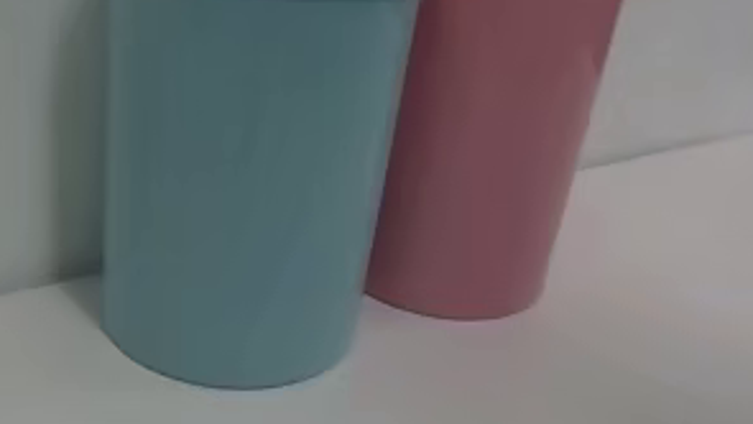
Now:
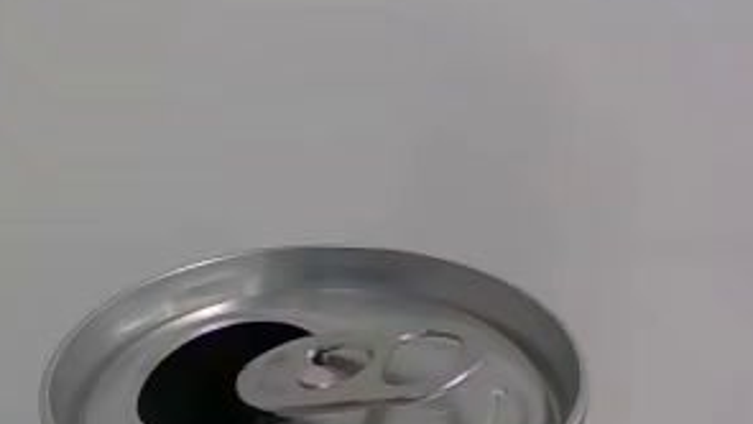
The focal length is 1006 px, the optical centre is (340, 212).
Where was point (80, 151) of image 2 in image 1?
out of view
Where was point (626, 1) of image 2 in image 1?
out of view
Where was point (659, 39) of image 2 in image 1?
out of view
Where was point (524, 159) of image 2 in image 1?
out of view
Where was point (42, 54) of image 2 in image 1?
out of view
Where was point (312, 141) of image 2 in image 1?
out of view
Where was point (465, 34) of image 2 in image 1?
out of view
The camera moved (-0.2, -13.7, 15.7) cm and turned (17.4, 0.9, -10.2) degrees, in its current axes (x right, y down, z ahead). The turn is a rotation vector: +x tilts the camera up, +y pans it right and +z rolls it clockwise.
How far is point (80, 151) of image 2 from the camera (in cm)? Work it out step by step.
Same point in image 1: out of view, so can't triangulate
Depth by eye ≈ 37.2 cm
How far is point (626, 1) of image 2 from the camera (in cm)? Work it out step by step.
Same point in image 1: out of view, so can't triangulate
Depth by eye ≈ 50.3 cm
